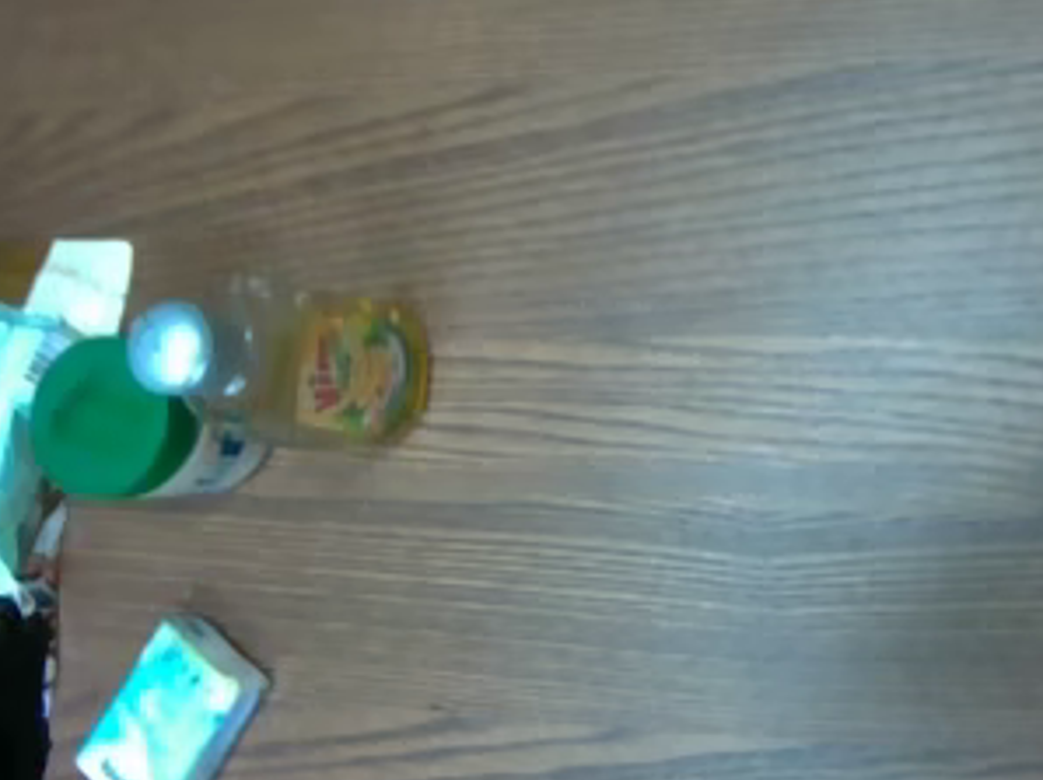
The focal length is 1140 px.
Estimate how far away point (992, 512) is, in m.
0.450
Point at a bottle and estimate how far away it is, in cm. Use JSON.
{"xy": [306, 362], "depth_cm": 41.4}
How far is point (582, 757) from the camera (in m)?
0.471
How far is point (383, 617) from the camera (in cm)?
50.2
